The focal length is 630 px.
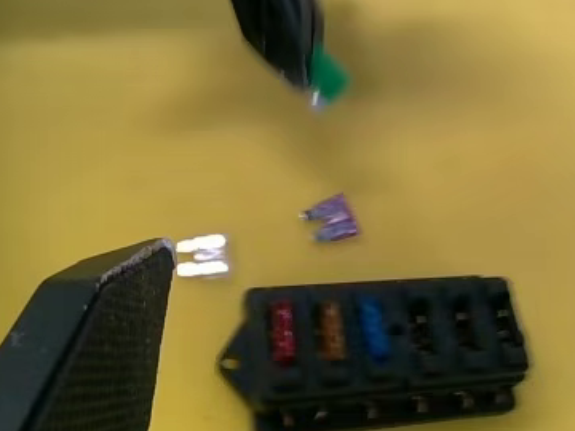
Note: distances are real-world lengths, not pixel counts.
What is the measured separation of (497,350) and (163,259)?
0.140 m

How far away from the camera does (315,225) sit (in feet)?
0.817

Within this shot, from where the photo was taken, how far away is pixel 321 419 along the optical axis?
19.9 cm

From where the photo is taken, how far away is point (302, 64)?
0.227 meters

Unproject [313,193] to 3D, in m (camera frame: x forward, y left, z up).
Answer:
(0.259, -0.011, 0.009)

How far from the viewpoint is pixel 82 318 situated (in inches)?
2.79

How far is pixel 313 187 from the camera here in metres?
0.261

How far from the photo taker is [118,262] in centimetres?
8.7

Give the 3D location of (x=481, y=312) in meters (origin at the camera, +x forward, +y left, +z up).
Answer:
(0.211, -0.065, -0.032)

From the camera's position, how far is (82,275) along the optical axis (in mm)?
79

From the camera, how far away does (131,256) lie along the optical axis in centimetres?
9.1

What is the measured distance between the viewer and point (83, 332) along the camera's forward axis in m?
0.070

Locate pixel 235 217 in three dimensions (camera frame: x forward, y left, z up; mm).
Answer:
(251, 19, -1)

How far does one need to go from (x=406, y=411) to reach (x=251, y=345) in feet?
0.182
